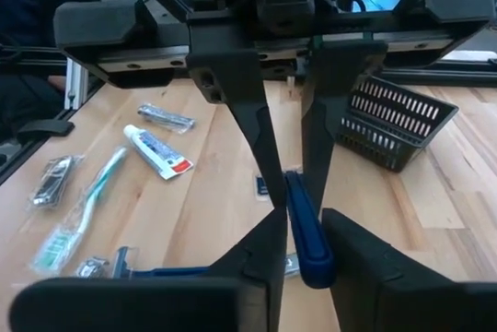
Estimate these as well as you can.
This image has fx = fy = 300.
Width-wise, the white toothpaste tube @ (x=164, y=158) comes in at 0.030 meters.
